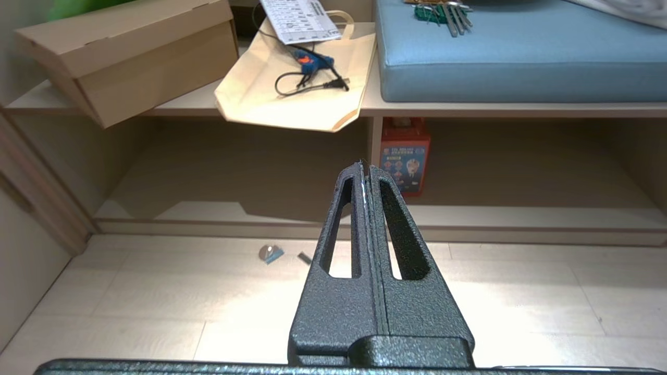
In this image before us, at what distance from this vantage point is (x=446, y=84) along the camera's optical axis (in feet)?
2.098

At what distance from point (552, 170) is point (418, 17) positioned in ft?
2.133

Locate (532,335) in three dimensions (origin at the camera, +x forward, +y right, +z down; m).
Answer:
(0.755, 0.445, 0.326)

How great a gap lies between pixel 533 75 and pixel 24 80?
3.514ft

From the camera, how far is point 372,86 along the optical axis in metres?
0.715

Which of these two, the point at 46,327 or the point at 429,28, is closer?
the point at 429,28

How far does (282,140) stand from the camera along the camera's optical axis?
116.4 centimetres

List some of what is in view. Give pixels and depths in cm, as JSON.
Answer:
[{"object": "shoe shelf", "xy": [521, 216], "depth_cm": 91.0}]

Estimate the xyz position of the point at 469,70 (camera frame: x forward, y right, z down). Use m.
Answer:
(0.622, 0.248, -0.222)

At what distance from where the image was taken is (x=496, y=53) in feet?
2.032

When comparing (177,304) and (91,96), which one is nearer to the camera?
(91,96)

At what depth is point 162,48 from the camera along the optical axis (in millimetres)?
640

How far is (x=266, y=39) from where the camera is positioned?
2.689ft

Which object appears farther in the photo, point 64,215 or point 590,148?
point 590,148

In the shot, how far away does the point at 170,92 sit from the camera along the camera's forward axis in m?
0.691

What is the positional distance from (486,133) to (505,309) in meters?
0.615

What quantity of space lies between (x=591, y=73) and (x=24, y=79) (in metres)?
1.175

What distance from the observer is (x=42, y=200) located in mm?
816
